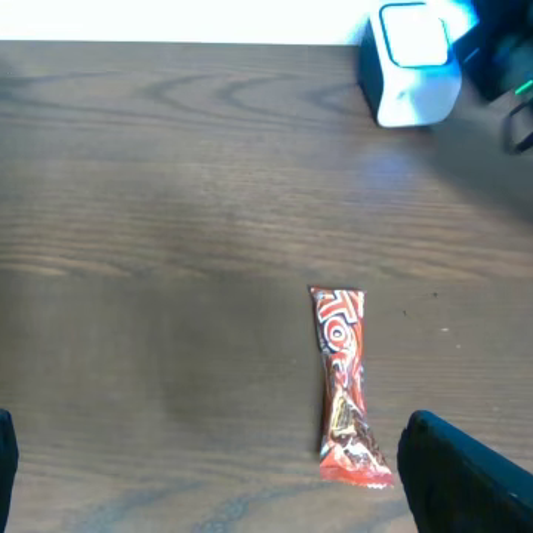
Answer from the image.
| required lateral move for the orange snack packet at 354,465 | Right. |
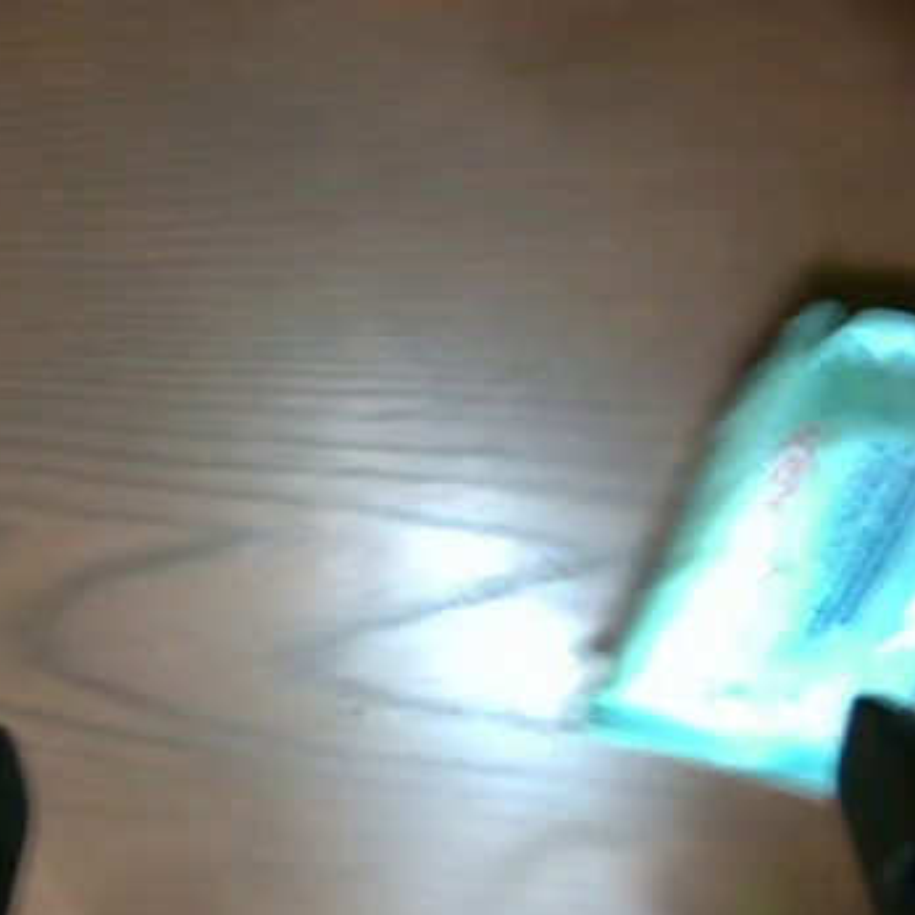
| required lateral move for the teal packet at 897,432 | Right. |
